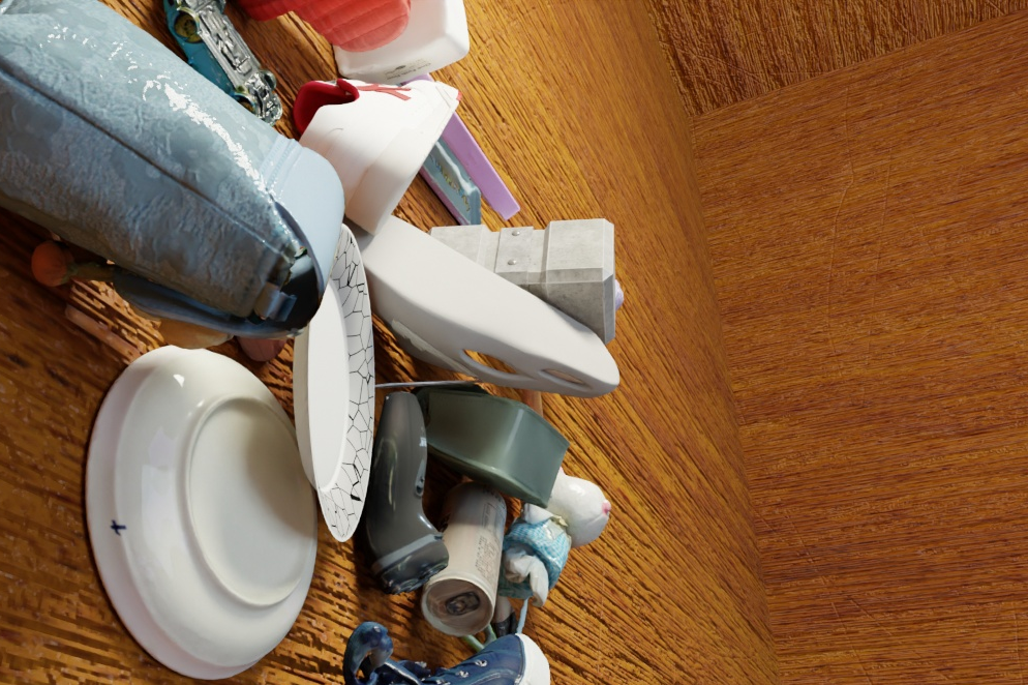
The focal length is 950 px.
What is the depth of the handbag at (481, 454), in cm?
78.3
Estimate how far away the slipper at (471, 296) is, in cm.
73.7
